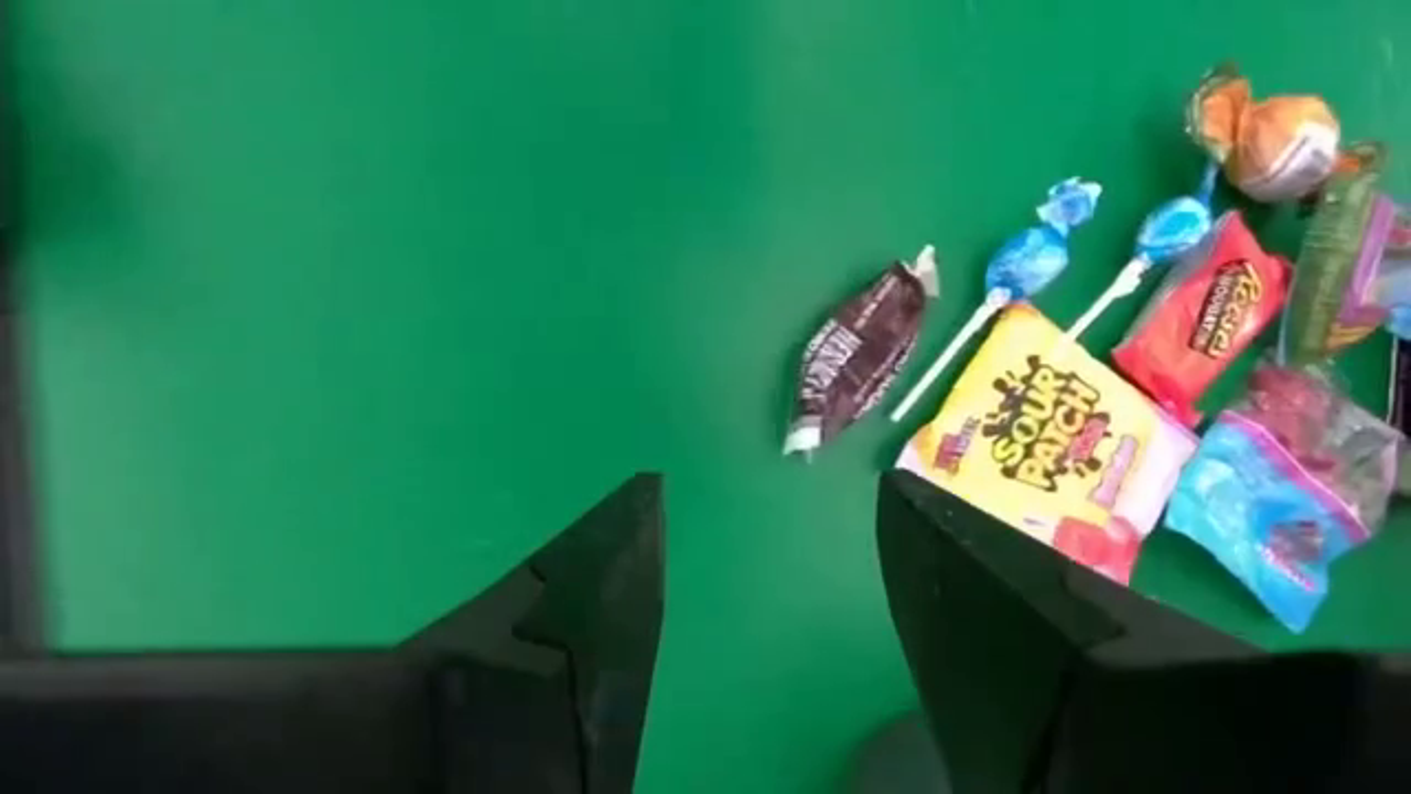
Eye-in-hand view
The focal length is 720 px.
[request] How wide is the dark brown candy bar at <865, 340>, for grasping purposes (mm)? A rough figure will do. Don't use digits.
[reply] Twenty-six millimetres.
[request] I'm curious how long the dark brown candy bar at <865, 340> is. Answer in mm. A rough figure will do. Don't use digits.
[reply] Seventy-four millimetres.
